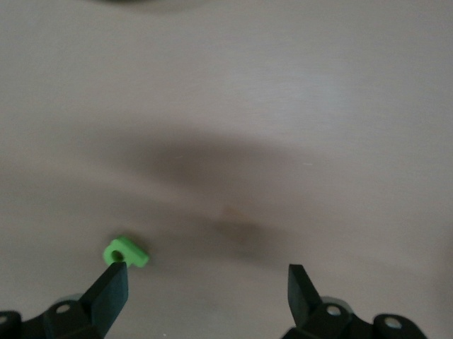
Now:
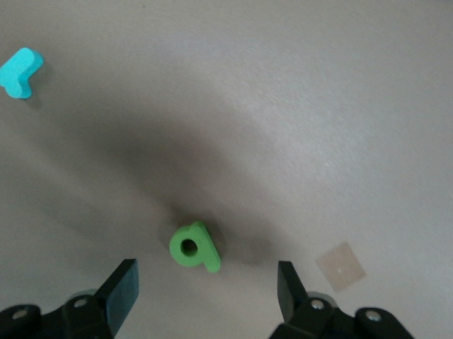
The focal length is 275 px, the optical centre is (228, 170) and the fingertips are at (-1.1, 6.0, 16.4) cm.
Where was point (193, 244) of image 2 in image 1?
[123, 253]
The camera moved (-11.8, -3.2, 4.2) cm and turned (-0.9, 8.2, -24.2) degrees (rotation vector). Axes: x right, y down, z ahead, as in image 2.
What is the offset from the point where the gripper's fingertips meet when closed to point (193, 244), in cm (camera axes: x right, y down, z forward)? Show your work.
Same point in image 1: (123, 253)
Lens distortion: small
With the camera's turn undone = (123, 253) rotated by (0.9, -8.2, 24.2) degrees = (50, 192)
Parallax in x = 50 − 193 = -143 px
Pixels from centre = 50 − 228 = -178 px
Depth = (focal length × move right − pixels from centre × move ahead) ÷ parallax = (275 × (-11.8) − (-178) × 4.2) ÷ (-143) = (-3245 − (-747.6)) ÷ (-143) = -2497.4 ÷ (-143) = 17.5 cm
Right of the camera = (x − centre x) × depth ÷ focal length = (193 − 228) × 17.5 ÷ 275 = -2.2 cm
Down from the camera = (y − centre y) × depth ÷ focal length = (244 − 170) × 17.5 ÷ 275 = 4.7 cm
From the fingertips = (right, down, depth) − fingertips = (-2.2, 4.7, 17.5) − (-1.1, 6.0, 16.4) = (-1.1, -1.3, 1.1) cm
Would the fingertips close on that exact spot? maybe
